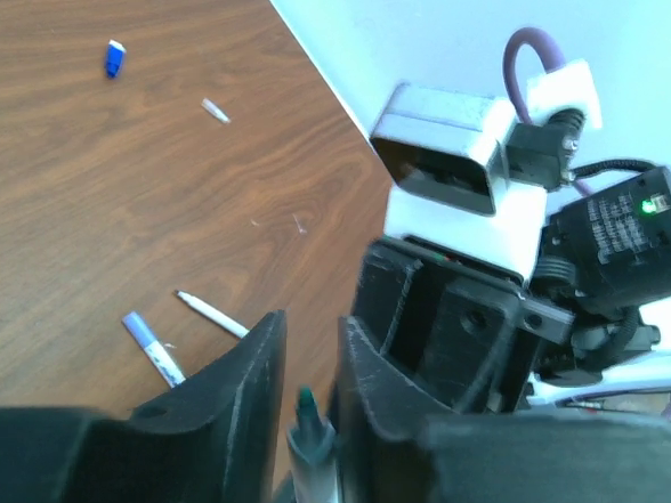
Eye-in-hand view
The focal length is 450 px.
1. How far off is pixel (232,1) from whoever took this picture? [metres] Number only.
0.602
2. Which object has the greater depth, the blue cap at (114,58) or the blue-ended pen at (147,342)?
blue cap
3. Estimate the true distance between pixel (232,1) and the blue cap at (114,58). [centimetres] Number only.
23.9
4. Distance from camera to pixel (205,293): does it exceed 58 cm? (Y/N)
N
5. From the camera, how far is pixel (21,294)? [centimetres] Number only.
32.4
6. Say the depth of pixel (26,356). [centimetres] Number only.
31.2
